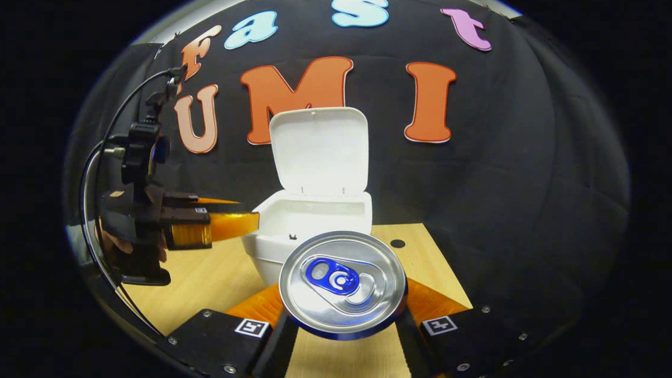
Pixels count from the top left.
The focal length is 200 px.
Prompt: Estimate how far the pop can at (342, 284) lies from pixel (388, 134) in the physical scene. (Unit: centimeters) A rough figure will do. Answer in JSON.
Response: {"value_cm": 52}

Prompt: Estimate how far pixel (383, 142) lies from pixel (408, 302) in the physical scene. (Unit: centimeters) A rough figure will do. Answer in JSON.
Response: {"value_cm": 52}

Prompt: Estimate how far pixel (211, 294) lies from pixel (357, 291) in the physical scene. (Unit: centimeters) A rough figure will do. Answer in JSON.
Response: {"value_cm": 48}

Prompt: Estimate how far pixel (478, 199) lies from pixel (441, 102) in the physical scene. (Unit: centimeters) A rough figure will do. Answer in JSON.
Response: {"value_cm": 39}

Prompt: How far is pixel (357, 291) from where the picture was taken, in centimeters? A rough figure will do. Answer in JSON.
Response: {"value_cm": 9}

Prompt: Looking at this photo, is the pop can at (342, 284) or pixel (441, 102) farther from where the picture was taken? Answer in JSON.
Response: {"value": "pixel (441, 102)"}

